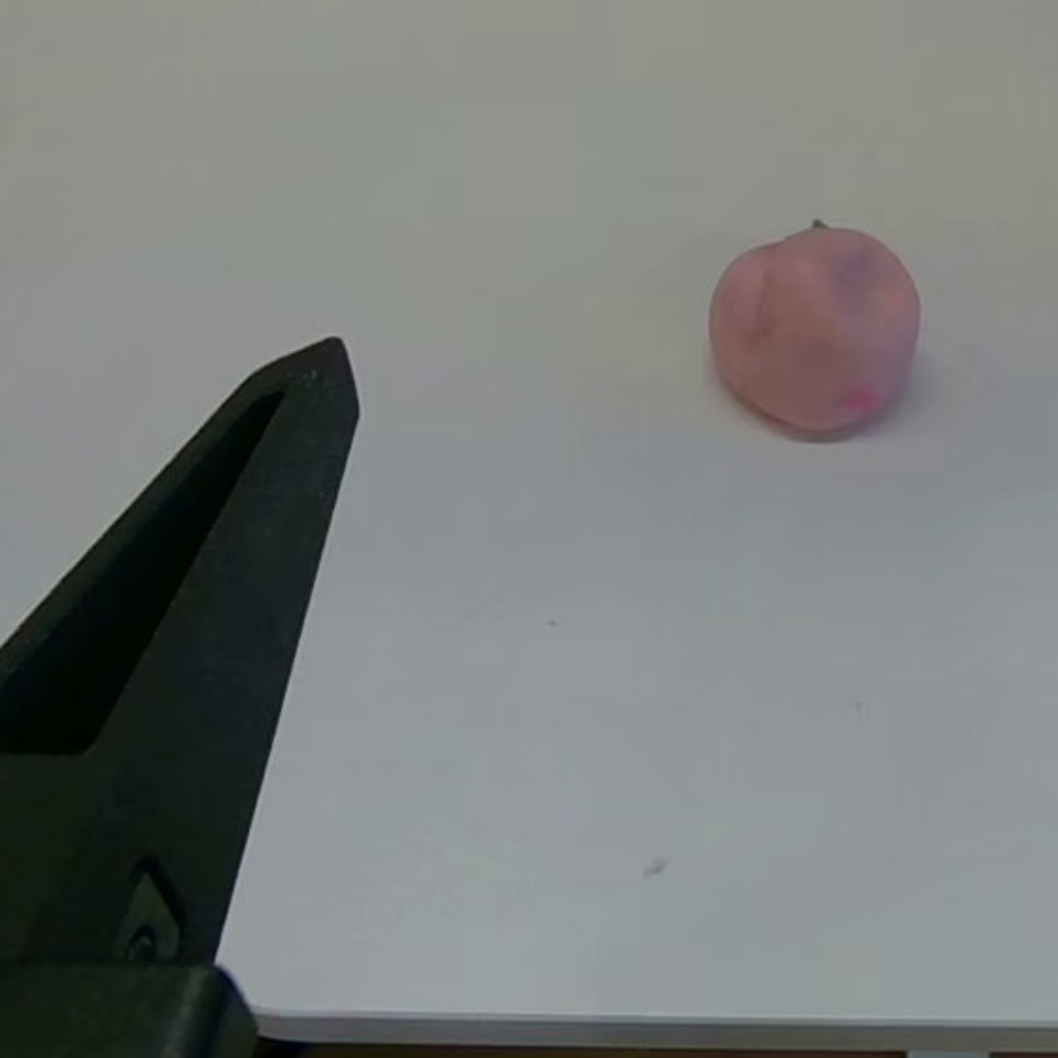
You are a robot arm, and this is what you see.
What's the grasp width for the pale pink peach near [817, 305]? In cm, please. Roughly 6.3 cm
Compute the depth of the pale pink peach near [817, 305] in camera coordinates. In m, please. Roughly 0.363 m
